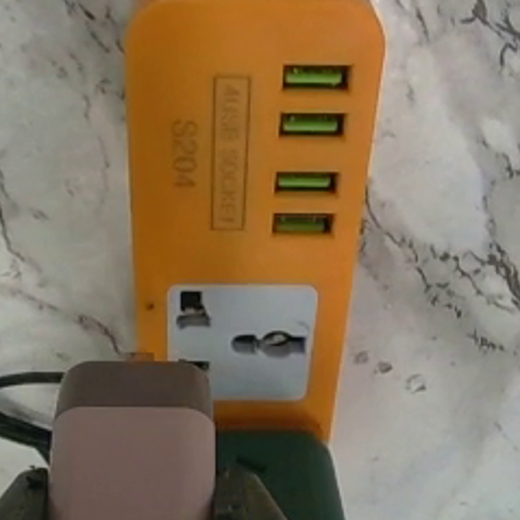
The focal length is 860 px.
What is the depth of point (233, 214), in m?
0.180
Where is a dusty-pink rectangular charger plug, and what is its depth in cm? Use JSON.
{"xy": [131, 477], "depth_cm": 13.1}
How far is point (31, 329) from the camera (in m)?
0.236
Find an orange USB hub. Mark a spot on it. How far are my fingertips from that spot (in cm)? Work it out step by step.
Where the fingertips would meet: pixel (151, 488), depth ≈ 14.9 cm
Orange USB hub: pixel (253, 48), depth ≈ 15.8 cm
Forward = object depth − fingertip depth = 15.8 − 14.9 = 0.9 cm
Right of the fingertips ≈ 1.9 cm
Down from the fingertips ≈ -8.0 cm
Total distance = √(forward² + right² + down²) = √(0.9² + 1.9² + (-8.0)²) = 8.3 cm
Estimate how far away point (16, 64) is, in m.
0.191
